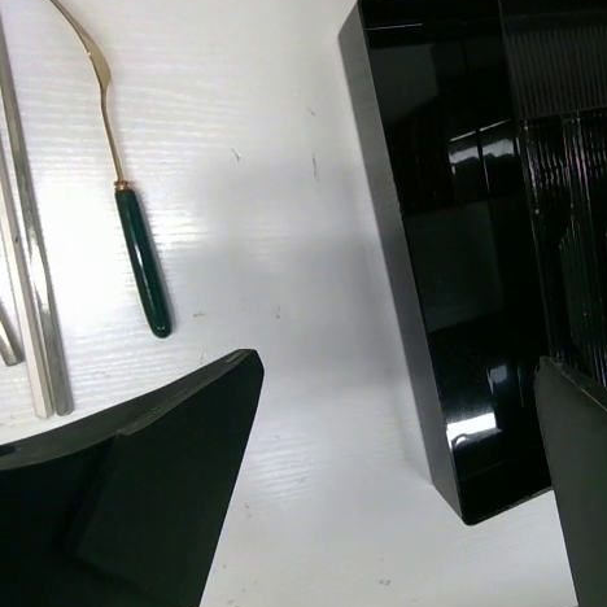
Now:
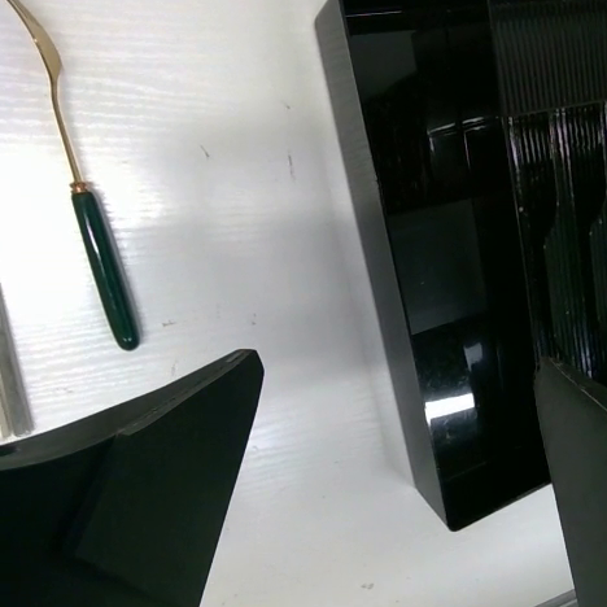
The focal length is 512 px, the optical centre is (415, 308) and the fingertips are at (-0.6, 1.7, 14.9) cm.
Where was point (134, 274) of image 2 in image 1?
[169, 267]
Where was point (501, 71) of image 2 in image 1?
[514, 78]
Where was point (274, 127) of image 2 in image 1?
[299, 132]
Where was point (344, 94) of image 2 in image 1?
[365, 101]
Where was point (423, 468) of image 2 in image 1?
[440, 465]
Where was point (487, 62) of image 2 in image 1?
[501, 70]
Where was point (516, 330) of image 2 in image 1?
[532, 329]
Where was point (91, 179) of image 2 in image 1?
[133, 179]
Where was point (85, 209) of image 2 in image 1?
[126, 205]
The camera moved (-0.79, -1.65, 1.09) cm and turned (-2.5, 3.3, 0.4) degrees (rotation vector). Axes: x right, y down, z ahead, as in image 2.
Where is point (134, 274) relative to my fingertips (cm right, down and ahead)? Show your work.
Match in image 1: (169, 267)
Lens distortion: small
With the camera's turn undone = (169, 267) rotated by (2.5, -3.3, -0.4) degrees = (130, 245)
Shift in y = 245 − 274 = -29 px
Pixels from centre = 245 − 308 = -63 px
Depth = (focal length × move down − pixels from centre × move ahead) ÷ shift = (512 × (-1.65) − (-63) × 1.09) ÷ (-29) = (-844.8 − (-68.67)) ÷ (-29) = -776.13 ÷ (-29) = 26.8 cm
Right of the camera ≈ -14.9 cm
Down from the camera ≈ -1.8 cm
Offset = (right, down, depth) − fingertips = (-14.9, -1.8, 26.8) − (-0.6, 1.7, 14.9) = (-14.3, -3.5, 11.9) cm
Between the fingers? no
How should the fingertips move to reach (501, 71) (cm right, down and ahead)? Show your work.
Match in image 1: (514, 78)
Lens distortion: small
With the camera's turn undone = (514, 78) rotated by (2.5, -3.3, -0.4) degrees = (484, 52)
Shift in y = 52 − 71 = -19 px
Pixels from centre = 52 − 308 = -256 px
Depth = (focal length × move down − pixels from centre × move ahead) ÷ shift = (512 × (-1.65) − (-256) × 1.09) ÷ (-19) = (-844.8 − (-279.04)) ÷ (-19) = -565.76 ÷ (-19) = 29.8 cm
Right of the camera = (x − centre x) × depth ÷ focal length = (501 − 415) × 29.8 ÷ 512 = 5.0 cm
Down from the camera = (y − centre y) × depth ÷ focal length = (71 − 308) × 29.8 ÷ 512 = -13.8 cm
Offset = (right, down, depth) − fingertips = (5.0, -13.8, 29.8) − (-0.6, 1.7, 14.9) = (5.6, -15.5, 14.9) cm
Between the fingers? no
